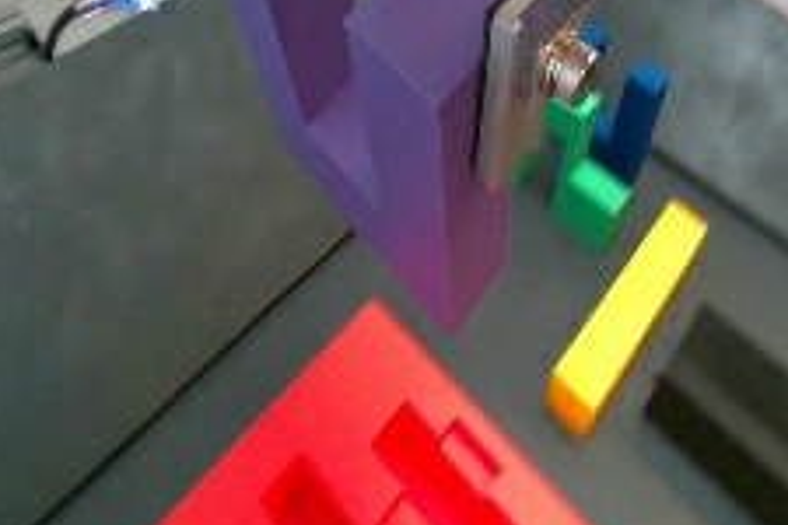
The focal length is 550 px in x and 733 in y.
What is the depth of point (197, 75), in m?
0.444
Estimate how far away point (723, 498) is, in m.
0.408
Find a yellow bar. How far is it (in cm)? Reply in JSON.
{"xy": [586, 372], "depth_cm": 41.7}
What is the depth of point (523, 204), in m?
0.561
